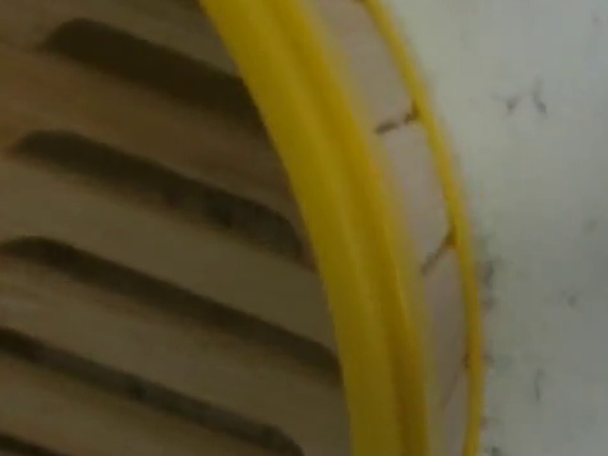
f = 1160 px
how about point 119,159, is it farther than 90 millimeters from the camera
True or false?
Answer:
True
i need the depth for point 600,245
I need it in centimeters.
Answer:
Somewhere near 17.7 centimeters.
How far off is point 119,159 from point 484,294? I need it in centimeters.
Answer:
It's about 5.8 centimeters.
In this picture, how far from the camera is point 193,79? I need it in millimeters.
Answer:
Approximately 165 millimeters.
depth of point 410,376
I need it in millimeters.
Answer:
Close to 124 millimeters.
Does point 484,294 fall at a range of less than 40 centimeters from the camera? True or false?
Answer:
True
